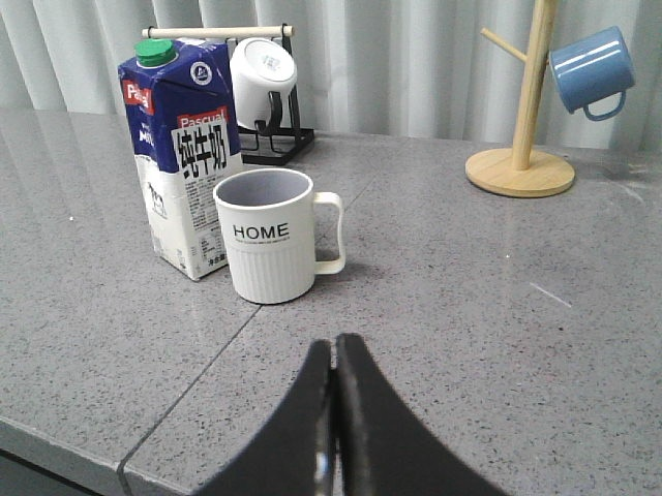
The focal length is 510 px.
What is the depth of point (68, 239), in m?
0.568
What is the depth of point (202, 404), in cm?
34.8
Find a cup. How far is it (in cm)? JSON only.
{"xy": [279, 229], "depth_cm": 40.3}
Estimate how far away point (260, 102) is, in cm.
66.3
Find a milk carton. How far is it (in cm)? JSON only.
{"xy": [176, 82], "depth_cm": 39.2}
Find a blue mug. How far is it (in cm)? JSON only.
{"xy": [592, 69], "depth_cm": 53.1}
